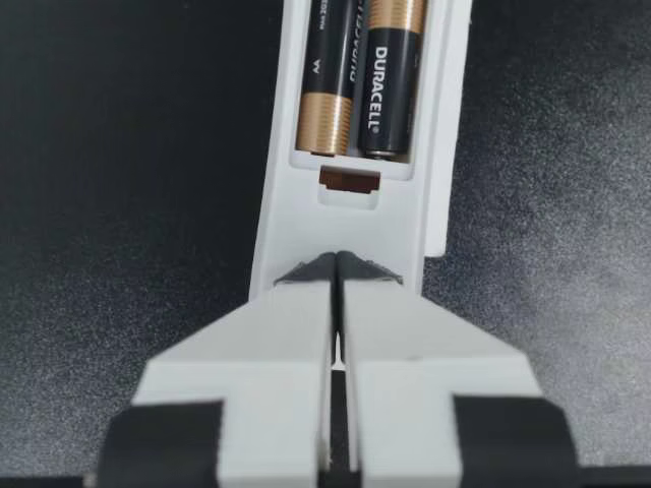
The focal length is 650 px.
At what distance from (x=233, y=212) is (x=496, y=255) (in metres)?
0.078

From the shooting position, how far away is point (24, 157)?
0.187 m

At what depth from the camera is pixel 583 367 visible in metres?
0.192

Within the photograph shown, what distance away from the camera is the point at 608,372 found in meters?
0.193

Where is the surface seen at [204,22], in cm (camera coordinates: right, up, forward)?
(-4.1, 6.3, 18.8)

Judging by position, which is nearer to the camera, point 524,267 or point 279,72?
point 279,72

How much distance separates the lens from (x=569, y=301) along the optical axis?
19.2cm

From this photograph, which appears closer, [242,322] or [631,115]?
[242,322]

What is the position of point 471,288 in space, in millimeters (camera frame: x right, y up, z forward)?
(37, -14, 192)

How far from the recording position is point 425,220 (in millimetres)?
169

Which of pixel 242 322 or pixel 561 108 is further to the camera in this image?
pixel 561 108

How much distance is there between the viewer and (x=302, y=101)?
0.165 m

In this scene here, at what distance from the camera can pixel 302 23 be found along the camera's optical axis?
0.527 feet

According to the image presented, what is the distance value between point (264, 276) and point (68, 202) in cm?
6.8

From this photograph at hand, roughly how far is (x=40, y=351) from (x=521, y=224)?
0.477 ft

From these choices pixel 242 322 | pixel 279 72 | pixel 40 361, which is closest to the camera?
pixel 242 322

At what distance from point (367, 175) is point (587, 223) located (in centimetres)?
7.1

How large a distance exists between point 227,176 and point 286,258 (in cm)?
4.0

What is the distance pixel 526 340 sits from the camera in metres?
0.192

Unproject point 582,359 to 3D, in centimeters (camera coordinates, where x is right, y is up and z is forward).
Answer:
(7.0, -3.5, 19.2)

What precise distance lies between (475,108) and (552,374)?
82 mm

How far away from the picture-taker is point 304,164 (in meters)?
0.164

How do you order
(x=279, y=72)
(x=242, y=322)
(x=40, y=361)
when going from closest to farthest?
(x=242, y=322), (x=279, y=72), (x=40, y=361)
